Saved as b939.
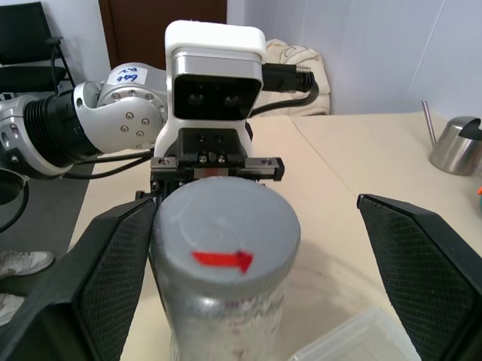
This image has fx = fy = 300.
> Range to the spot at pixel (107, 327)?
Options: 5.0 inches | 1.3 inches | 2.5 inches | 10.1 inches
2.5 inches
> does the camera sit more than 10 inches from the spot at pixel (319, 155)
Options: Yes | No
Yes
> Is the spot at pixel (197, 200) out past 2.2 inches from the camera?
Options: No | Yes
Yes
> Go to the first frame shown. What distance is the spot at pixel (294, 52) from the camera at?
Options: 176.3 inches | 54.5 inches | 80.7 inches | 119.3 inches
54.5 inches
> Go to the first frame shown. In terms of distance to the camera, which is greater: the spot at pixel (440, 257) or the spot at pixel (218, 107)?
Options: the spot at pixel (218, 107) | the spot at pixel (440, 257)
the spot at pixel (218, 107)
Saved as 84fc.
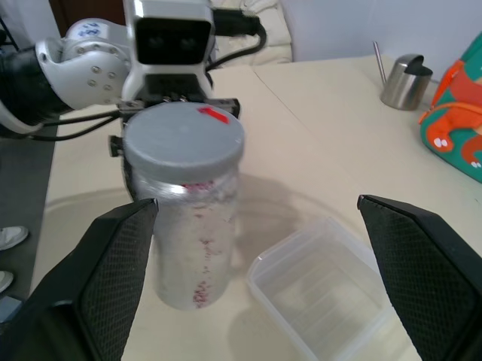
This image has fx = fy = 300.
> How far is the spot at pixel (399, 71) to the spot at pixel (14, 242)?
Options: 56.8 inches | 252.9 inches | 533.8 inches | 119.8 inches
56.8 inches
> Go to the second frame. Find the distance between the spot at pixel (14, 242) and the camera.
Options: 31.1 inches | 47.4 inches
47.4 inches
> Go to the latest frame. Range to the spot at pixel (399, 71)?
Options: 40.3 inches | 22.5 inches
22.5 inches
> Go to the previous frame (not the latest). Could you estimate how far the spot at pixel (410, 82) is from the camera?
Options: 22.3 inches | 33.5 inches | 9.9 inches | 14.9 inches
33.5 inches
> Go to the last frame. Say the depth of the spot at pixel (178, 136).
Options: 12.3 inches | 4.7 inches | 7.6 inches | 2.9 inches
4.7 inches
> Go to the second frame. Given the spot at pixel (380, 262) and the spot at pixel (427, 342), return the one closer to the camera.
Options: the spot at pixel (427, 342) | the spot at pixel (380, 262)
the spot at pixel (427, 342)
